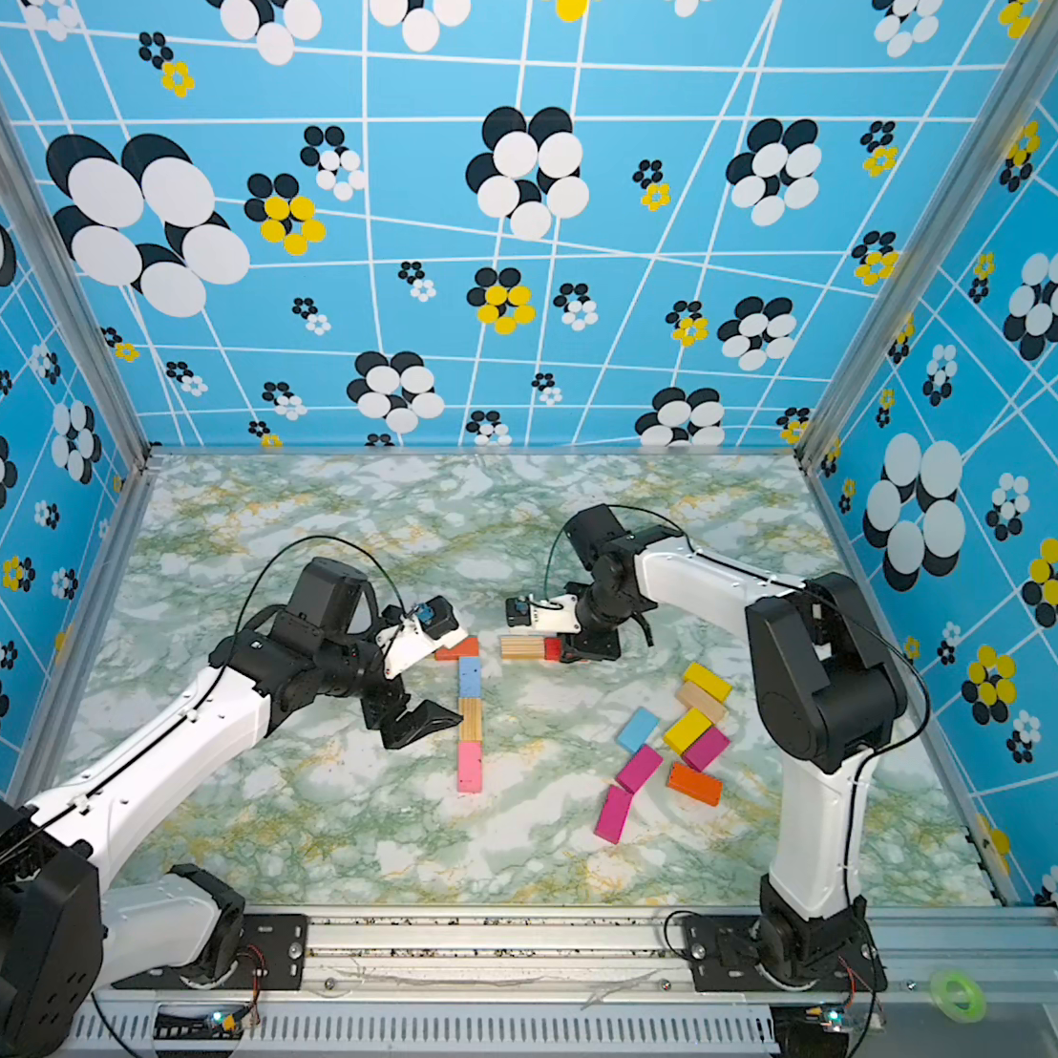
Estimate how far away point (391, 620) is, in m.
0.754
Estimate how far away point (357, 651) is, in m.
0.696
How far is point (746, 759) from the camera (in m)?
0.888
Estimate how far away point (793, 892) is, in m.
0.645
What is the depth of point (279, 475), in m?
1.196
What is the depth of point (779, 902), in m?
0.663
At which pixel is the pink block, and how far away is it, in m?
(469, 755), 0.885 m
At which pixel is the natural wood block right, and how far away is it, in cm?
(690, 696), 93.3 cm
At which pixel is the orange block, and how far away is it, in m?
(680, 776), 0.879 m
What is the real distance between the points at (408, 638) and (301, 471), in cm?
58.5
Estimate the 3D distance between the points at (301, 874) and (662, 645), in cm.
56.2
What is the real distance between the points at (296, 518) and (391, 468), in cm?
18.6
